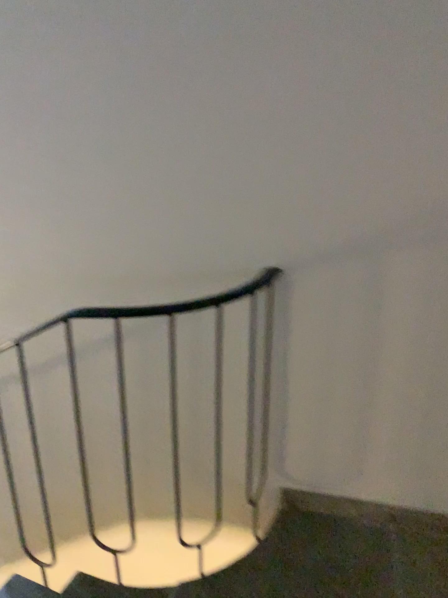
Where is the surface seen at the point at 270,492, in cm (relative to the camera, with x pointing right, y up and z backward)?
(18, -75, -185)

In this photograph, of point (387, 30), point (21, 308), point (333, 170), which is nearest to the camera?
point (387, 30)

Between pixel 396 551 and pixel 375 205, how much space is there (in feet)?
3.72

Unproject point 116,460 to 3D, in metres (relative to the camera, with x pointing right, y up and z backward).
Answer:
(-0.44, -0.69, -2.04)

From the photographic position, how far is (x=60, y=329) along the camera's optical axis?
177 centimetres

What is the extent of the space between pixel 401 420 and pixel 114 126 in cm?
131

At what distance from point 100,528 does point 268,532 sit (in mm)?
797

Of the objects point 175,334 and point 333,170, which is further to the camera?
point 175,334

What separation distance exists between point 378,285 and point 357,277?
65 millimetres

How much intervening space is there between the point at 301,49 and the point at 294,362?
3.07ft

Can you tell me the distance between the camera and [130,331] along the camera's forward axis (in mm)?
1763

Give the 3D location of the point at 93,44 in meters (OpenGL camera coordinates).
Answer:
(-0.38, 0.72, -1.44)

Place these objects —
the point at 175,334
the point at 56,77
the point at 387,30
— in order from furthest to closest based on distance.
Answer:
the point at 175,334
the point at 56,77
the point at 387,30

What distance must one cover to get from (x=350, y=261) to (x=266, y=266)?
26 centimetres

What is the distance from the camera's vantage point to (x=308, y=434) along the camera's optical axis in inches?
68.0

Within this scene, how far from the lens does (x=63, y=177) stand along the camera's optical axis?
1.62 metres

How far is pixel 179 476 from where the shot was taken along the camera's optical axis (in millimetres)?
1935

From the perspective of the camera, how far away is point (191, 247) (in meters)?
1.59

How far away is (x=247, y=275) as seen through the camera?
1.58 meters

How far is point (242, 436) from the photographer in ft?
5.91

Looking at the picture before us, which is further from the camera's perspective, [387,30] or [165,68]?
[165,68]

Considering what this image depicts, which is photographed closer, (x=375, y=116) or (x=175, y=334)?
(x=375, y=116)

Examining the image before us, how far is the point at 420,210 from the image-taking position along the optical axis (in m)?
1.39
